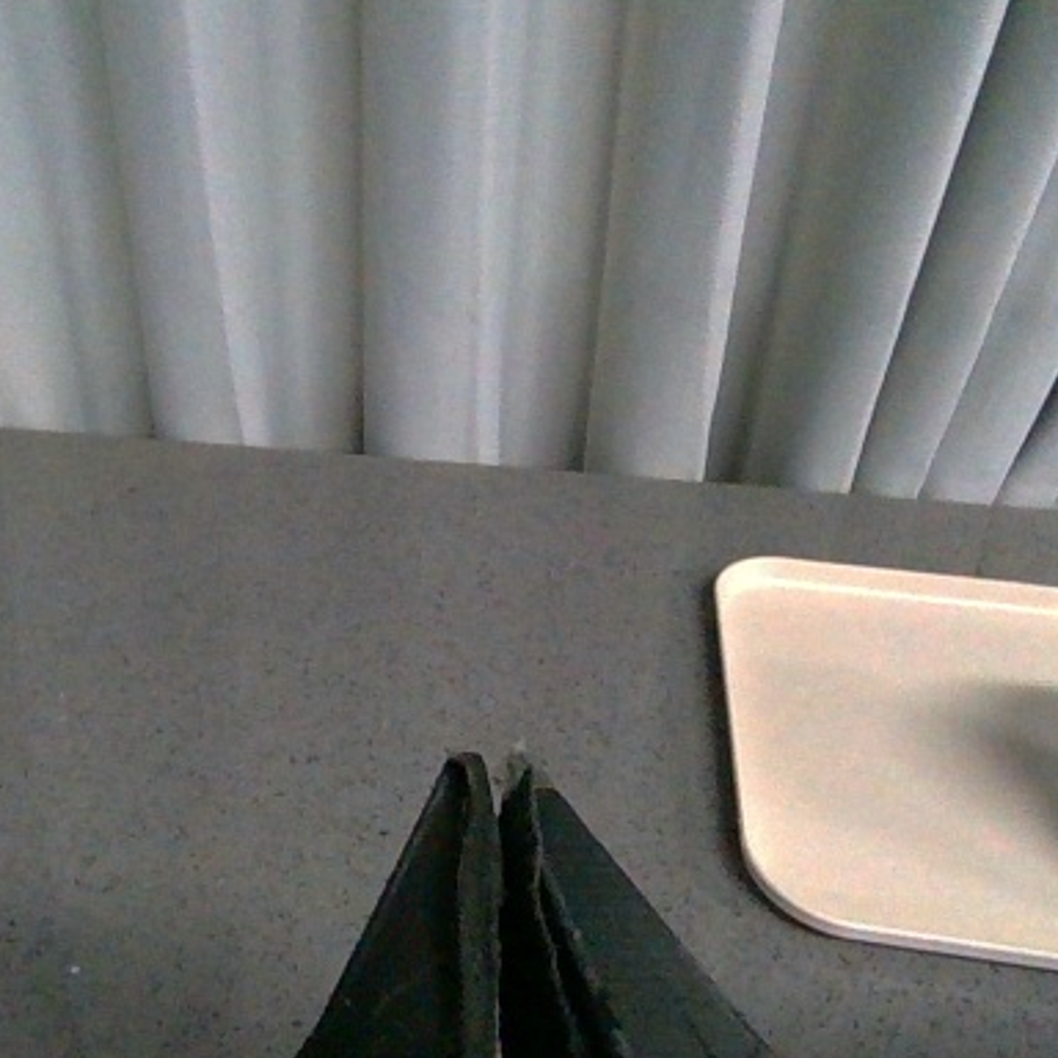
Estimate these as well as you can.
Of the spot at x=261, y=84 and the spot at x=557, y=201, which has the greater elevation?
the spot at x=261, y=84
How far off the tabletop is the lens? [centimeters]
around 28.7 centimeters
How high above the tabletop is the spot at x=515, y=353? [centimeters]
around 6.8 centimeters
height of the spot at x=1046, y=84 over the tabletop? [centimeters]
around 22.8 centimeters
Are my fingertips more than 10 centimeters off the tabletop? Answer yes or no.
yes
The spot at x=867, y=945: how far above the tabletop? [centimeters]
around 0.0 centimeters
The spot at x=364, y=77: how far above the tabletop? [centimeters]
around 21.5 centimeters
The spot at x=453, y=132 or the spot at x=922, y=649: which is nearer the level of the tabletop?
the spot at x=922, y=649
